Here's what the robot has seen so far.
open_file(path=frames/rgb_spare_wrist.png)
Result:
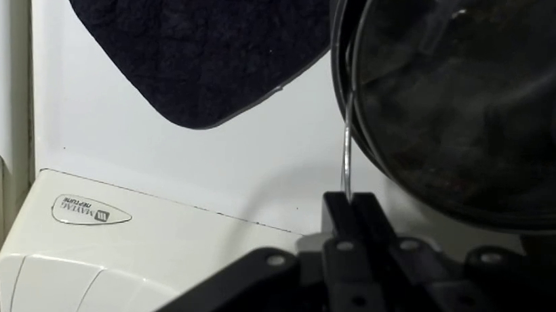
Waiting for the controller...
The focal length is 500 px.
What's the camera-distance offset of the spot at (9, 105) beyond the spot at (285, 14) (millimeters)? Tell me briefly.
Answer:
63 mm.
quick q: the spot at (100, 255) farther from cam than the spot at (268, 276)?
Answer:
Yes
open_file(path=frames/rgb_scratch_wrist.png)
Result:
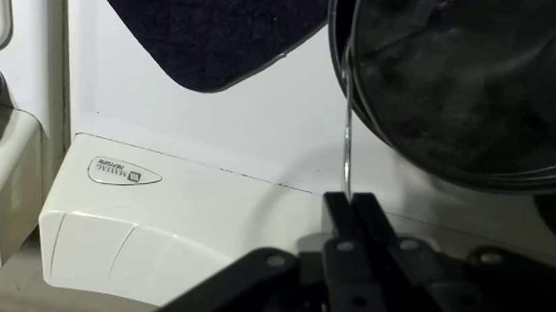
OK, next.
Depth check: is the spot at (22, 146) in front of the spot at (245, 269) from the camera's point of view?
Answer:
No
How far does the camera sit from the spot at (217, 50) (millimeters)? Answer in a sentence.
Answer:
The spot at (217, 50) sits about 380 mm away.
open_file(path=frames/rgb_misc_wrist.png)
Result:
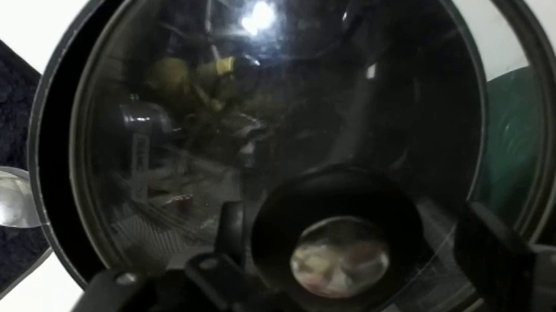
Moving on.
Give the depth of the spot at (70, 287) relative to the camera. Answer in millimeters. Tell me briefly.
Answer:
Estimated at 324 mm.
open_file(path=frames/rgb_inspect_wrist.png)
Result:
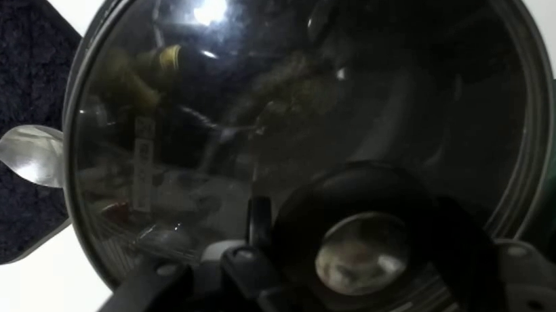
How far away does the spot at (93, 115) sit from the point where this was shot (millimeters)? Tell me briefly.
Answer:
172 mm from the camera.
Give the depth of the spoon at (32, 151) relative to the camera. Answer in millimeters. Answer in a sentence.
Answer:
I'd estimate 283 mm.
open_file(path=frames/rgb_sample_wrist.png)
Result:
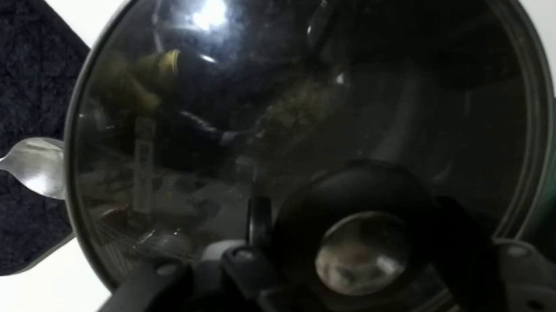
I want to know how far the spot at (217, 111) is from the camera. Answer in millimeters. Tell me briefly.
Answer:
Looks like 186 mm.
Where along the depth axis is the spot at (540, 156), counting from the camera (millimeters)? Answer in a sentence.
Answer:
That's 199 mm.
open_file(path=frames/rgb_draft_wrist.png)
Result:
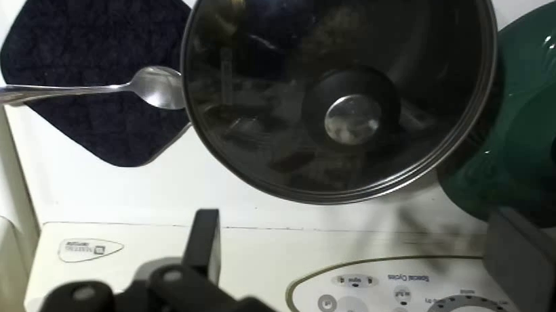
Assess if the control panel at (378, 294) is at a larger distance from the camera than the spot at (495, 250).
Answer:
Yes
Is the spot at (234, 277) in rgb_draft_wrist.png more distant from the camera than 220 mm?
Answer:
Yes
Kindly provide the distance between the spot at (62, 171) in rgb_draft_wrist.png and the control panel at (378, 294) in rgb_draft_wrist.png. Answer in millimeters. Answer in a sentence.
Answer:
The distance is about 333 mm.
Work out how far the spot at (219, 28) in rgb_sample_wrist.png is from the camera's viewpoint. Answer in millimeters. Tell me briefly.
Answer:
Looks like 174 mm.
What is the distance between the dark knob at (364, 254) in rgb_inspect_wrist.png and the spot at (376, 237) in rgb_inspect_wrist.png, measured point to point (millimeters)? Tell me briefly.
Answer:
About 7 mm.
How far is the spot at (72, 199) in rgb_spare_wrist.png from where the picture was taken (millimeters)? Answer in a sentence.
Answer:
The spot at (72, 199) in rgb_spare_wrist.png sits about 412 mm away.
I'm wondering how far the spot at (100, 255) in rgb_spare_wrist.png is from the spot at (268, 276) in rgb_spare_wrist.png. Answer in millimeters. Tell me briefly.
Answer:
318 mm
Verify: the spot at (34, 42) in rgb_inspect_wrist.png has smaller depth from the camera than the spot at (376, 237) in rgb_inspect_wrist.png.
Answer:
No
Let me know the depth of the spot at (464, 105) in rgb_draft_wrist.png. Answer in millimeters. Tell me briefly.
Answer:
Around 307 mm.
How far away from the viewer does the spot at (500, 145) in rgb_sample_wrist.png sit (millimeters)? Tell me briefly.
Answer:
Roughly 200 mm from the viewpoint.
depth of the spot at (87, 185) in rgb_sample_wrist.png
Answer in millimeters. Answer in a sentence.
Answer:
The spot at (87, 185) in rgb_sample_wrist.png sits about 179 mm away.
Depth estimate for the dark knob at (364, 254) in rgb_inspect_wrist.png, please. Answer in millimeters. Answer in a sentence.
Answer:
The dark knob at (364, 254) in rgb_inspect_wrist.png sits about 156 mm away.
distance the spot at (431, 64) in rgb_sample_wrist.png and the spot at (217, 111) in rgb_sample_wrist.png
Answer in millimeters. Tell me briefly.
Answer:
About 82 mm.
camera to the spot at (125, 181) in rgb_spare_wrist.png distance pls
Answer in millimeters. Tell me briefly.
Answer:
423 mm from the camera.
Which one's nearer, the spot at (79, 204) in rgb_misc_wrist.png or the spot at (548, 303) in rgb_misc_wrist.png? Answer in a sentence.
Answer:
The spot at (548, 303) in rgb_misc_wrist.png sits closer.
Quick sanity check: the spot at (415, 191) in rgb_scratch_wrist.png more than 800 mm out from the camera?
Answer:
No
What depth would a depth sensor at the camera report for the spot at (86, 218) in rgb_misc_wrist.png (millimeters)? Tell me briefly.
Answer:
About 191 mm.
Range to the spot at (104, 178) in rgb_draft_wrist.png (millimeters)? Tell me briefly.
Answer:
483 mm.
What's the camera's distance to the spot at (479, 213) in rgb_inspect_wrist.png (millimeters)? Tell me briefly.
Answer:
205 mm or so.
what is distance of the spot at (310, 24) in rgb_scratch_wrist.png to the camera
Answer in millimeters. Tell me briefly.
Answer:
Roughly 363 mm.
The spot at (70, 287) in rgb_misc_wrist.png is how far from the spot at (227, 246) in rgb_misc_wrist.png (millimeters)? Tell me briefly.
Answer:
roughly 238 mm
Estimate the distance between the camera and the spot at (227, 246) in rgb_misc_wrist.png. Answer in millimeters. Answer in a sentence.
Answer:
The spot at (227, 246) in rgb_misc_wrist.png sits about 131 mm away.
